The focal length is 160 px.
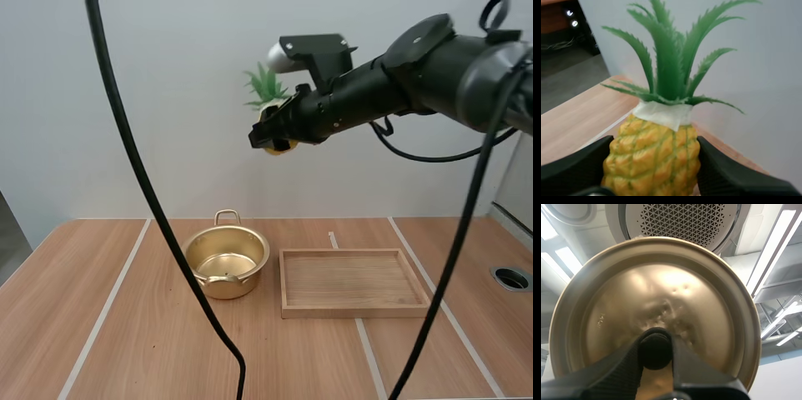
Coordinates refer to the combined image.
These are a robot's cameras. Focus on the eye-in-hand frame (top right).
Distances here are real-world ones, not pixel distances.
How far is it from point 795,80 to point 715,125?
0.242 metres

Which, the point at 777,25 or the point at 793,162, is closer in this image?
the point at 777,25

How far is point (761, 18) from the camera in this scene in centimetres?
21.8

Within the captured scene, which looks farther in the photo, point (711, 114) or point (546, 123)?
point (546, 123)

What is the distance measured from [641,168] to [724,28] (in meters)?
0.262

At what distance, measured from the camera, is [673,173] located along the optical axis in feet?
0.274

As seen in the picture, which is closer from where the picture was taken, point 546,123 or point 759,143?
point 759,143

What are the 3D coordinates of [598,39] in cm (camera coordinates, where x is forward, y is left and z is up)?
(63.3, 29.8, 24.1)

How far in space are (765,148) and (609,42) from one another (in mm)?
603

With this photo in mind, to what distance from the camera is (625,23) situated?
44.8cm

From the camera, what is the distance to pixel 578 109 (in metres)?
0.538

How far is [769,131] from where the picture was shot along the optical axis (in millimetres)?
318

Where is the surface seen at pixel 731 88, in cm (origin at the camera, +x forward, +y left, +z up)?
(32.6, -12.2, 2.3)

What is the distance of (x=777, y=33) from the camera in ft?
0.701

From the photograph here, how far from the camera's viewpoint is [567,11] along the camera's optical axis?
186.9 cm

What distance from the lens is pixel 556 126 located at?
1.601 feet

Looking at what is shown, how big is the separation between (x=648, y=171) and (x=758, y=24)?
0.804ft
